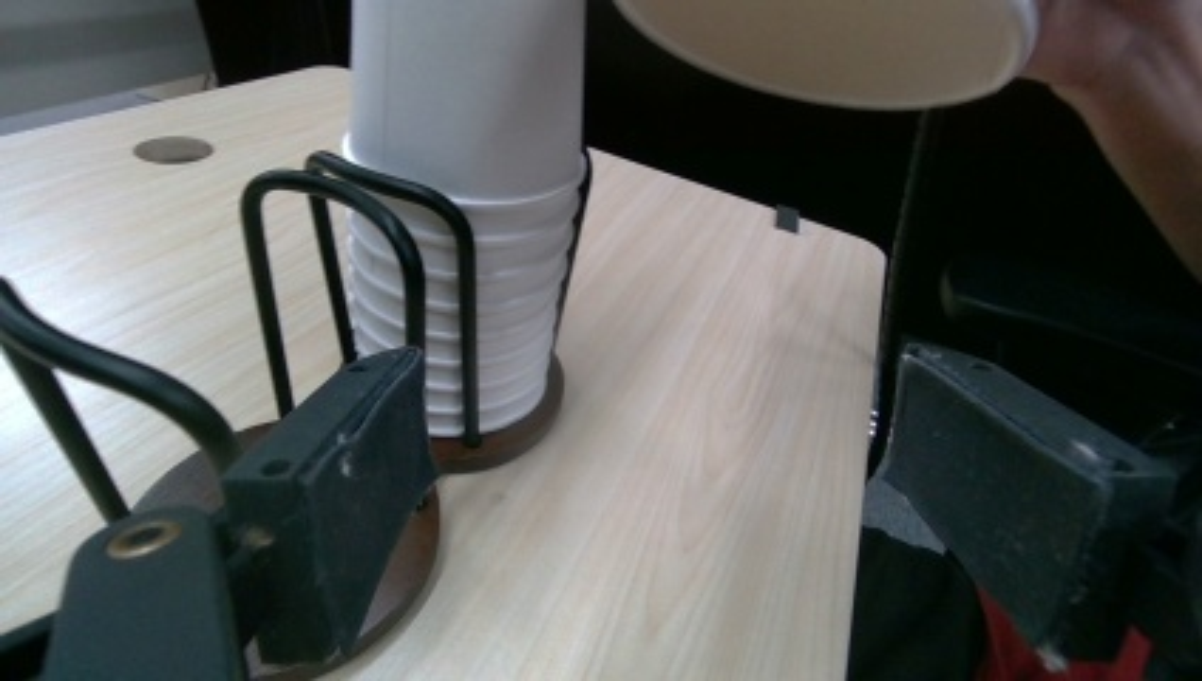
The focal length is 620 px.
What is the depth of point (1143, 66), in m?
0.234
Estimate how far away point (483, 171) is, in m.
0.198
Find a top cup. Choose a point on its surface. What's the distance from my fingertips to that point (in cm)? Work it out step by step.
Where the fingertips would meet: pixel (654, 381), depth ≈ 11.4 cm
Top cup: pixel (466, 63), depth ≈ 18.2 cm
Forward = object depth - fingertip depth = 18.2 - 11.4 = 6.8 cm
Right of the fingertips ≈ -5.0 cm
Down from the fingertips ≈ -9.0 cm
Distance = √(forward² + right² + down²) = √(6.8² + (-5.0)² + (-9.0)²) = 12.3 cm
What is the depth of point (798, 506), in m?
0.290
